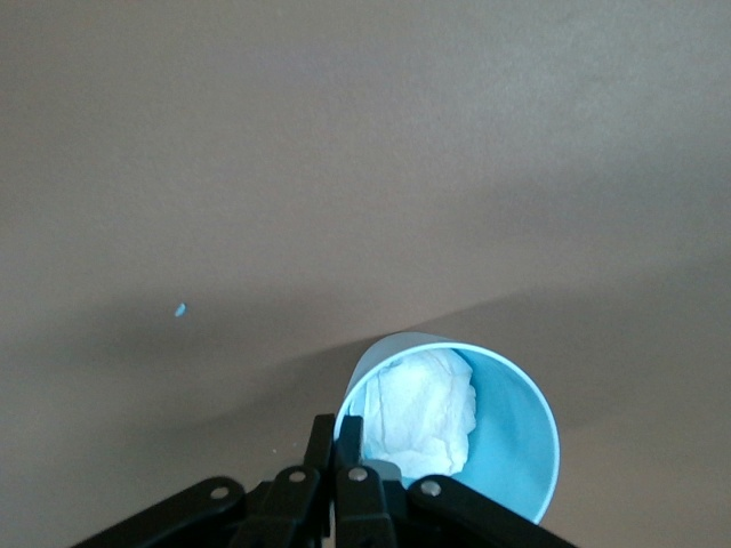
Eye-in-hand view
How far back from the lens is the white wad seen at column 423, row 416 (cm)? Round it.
19
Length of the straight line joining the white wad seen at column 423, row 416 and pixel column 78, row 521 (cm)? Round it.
20
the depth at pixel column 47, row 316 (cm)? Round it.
22
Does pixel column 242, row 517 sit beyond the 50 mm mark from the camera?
Yes
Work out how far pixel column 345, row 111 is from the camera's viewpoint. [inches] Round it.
8
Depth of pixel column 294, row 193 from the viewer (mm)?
212
